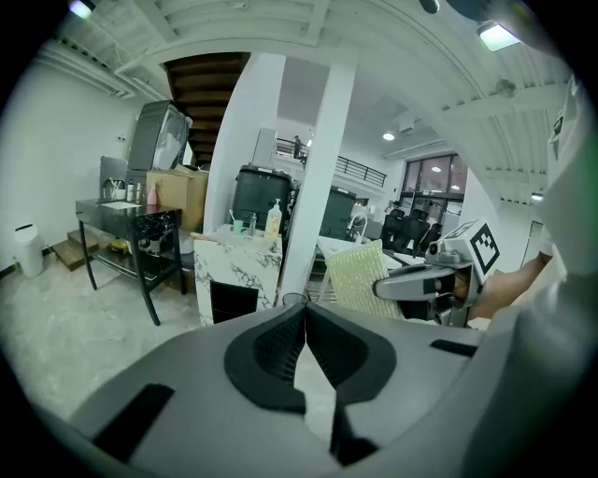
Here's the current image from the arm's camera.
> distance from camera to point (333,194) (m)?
Roughly 1.427 meters
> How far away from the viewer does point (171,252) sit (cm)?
Roughly 120.6 centimeters
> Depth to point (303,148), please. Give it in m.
Roughly 6.208 meters
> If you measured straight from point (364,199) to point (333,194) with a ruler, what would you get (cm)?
Roughly 643.3 centimeters
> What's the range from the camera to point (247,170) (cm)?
Roughly 123.8 centimeters
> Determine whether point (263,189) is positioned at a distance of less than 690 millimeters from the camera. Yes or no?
No
